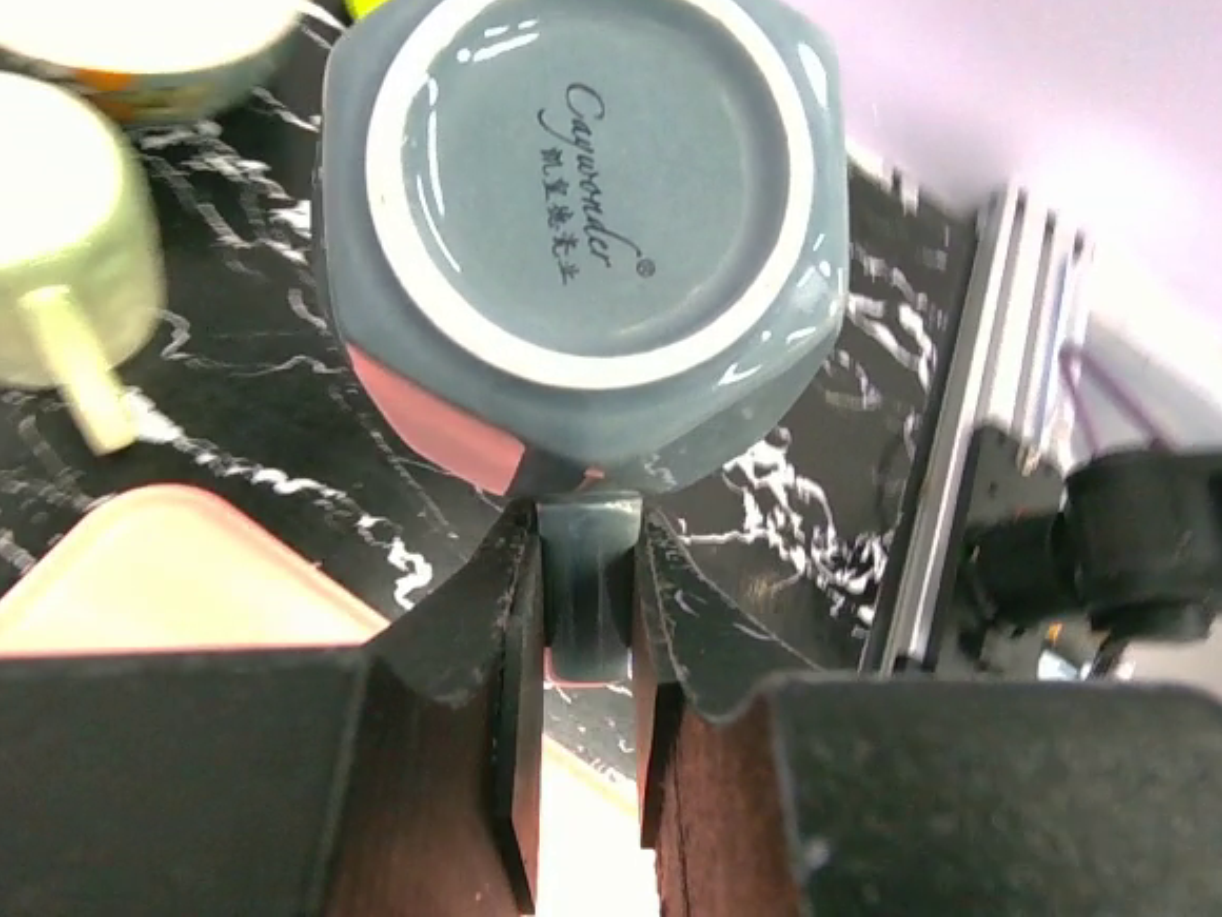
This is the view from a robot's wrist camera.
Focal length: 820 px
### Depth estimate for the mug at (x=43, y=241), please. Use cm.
26.3 cm

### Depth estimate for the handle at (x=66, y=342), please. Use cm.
27.7 cm

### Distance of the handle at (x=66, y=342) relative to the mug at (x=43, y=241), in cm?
3.5 cm

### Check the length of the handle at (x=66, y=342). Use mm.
65 mm

